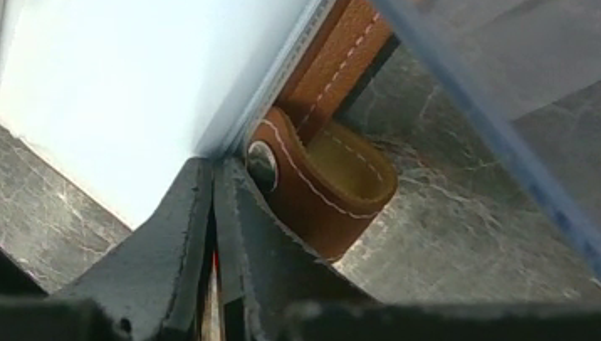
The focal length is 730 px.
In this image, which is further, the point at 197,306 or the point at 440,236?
the point at 440,236

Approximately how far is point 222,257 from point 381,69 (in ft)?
0.161

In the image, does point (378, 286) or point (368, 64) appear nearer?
point (368, 64)

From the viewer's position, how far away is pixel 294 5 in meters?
0.119

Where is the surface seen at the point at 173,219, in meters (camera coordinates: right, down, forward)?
(-0.019, 0.007, 0.107)

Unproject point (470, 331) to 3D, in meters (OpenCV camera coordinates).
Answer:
(0.008, 0.007, 0.035)

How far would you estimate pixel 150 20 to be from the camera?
0.435 feet

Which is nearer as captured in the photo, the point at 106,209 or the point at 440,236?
the point at 440,236

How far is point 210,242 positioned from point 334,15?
1.67 inches

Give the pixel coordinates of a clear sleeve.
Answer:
[151,2]

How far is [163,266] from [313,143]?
0.049 meters

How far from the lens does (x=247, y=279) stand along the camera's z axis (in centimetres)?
8.6

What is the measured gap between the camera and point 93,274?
0.088m

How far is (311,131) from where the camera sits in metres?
0.132

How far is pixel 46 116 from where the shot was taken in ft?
0.527

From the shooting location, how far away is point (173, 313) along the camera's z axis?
0.074 m

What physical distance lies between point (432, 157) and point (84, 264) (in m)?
0.111

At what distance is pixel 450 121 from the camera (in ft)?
0.419
